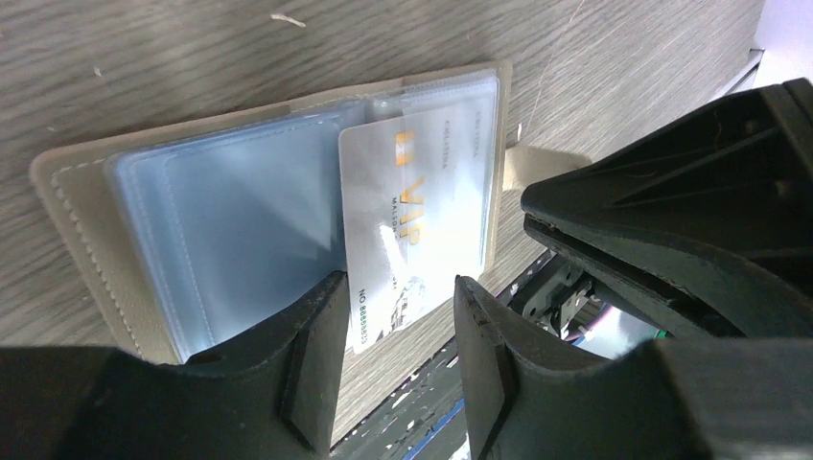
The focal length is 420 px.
Gripper aimed at the white credit card at [416, 158], within 2 inches? (Y/N)
=> Y.
